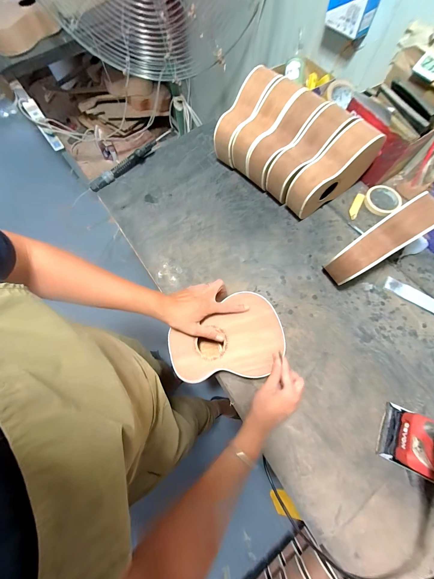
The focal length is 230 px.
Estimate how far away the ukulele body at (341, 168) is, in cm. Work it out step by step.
Opposite edges: (291, 211), (379, 131)
Physical span: about 30.1 cm
Span in the image = sqrt((379 - 291)^2 + (211 - 131)^2) = 119 px
Distance from the camera = focal length * physical span / span in the image = 230 * 30.1 / 119 = 58.2 cm
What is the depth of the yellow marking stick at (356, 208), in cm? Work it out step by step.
Opposite edges: (362, 193), (350, 220)
Physical span: about 8.3 cm
Span in the image = sqrt((362 - 350)^2 + (220 - 193)^2) = 30 px
Distance from the camera = focal length * physical span / span in the image = 230 * 8.3 / 30 = 63.6 cm
